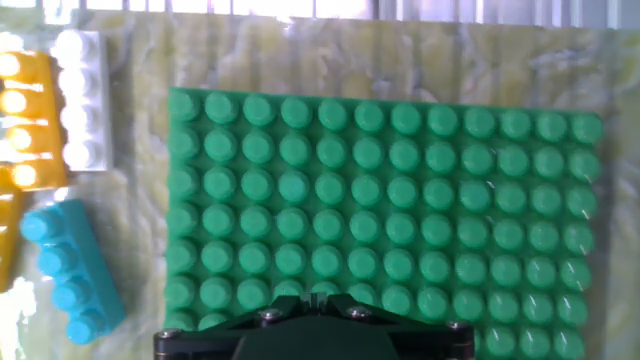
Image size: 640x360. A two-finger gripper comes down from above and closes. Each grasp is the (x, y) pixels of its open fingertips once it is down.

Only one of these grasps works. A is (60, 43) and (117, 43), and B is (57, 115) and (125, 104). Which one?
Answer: B

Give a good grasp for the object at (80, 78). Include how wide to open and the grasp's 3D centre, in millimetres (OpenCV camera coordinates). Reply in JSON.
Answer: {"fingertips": [[62, 101], [119, 101]], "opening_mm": 52, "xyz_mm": [-217, -70, 425]}

